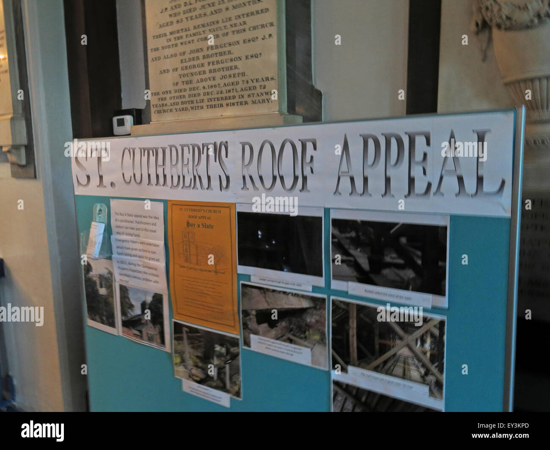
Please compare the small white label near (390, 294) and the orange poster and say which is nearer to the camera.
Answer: The small white label.
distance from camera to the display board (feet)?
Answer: 4.2 ft.
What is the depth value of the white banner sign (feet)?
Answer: 4.1 ft.
